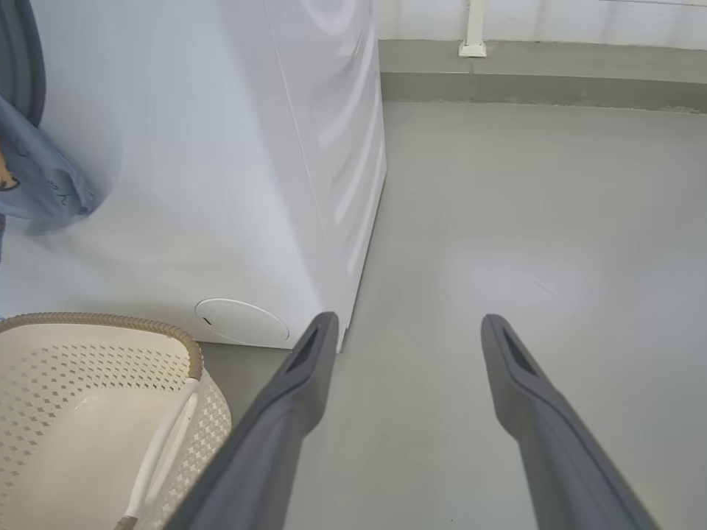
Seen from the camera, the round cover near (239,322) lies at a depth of 43cm.
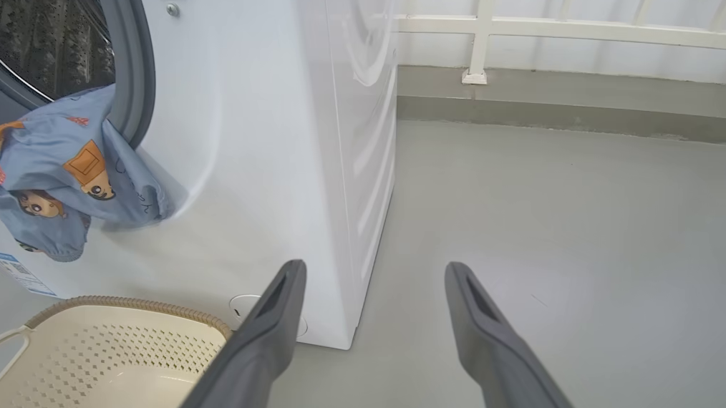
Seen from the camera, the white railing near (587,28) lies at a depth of 85cm.
